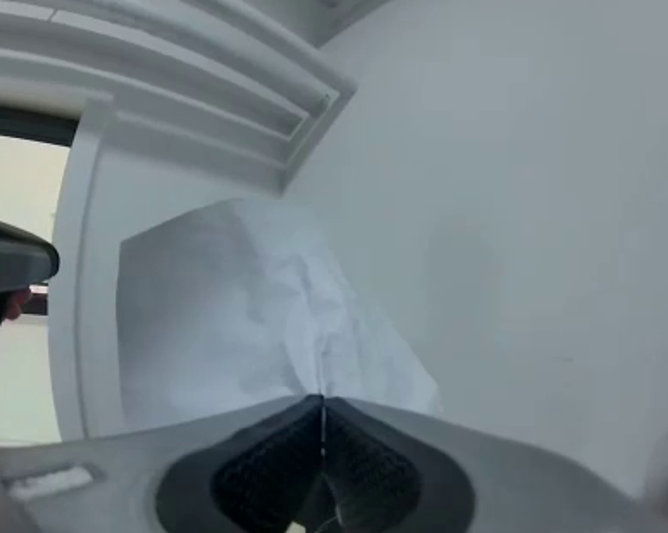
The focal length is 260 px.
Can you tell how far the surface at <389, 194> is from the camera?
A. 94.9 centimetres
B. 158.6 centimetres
A

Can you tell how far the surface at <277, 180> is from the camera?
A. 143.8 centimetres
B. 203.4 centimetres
A

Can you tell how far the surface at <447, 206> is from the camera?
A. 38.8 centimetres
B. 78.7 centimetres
B

